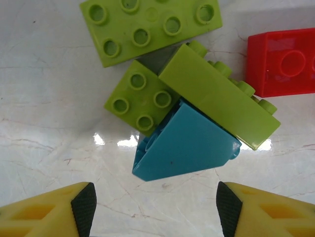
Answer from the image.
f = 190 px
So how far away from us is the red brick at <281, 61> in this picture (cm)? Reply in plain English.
9.6 cm.
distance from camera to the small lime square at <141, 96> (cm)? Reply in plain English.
Maybe 10.3 cm.
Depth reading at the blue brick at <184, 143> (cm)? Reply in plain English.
It's roughly 9.9 cm from the lens.
